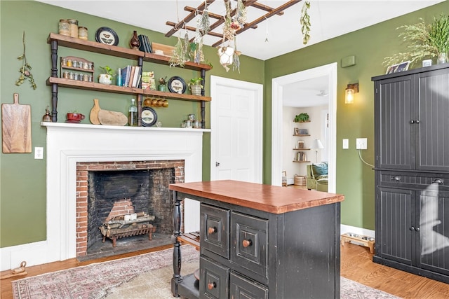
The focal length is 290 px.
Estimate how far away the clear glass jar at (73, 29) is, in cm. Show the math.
Opposite edges: (72, 19), (73, 37)
Physical size ~ 19.3 cm
Apparent size = sqrt((73 - 72)**2 + (37 - 19)**2) = 18 px
Distance from the camera = focal length * physical size / apparent size = 290 * 19.3 / 18 = 310.9 cm
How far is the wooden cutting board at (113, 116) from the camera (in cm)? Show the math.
Opposite edges: (98, 116), (128, 120)
Physical size ~ 34.9 cm
Apparent size = sqrt((128 - 98)**2 + (120 - 116)**2) = 30 px
Distance from the camera = focal length * physical size / apparent size = 290 * 34.9 / 30 = 337.4 cm
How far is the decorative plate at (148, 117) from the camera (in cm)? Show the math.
Opposite edges: (149, 106), (149, 126)
Physical size ~ 24.8 cm
Apparent size = 126 - 106 = 20 px
Distance from the camera = focal length * physical size / apparent size = 290 * 24.8 / 20 = 359.6 cm
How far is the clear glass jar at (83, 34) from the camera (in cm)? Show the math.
Opposite edges: (83, 26), (83, 39)
Physical size ~ 14.2 cm
Apparent size = 39 - 26 = 13 px
Distance from the camera = focal length * physical size / apparent size = 290 * 14.2 / 13 = 316.8 cm
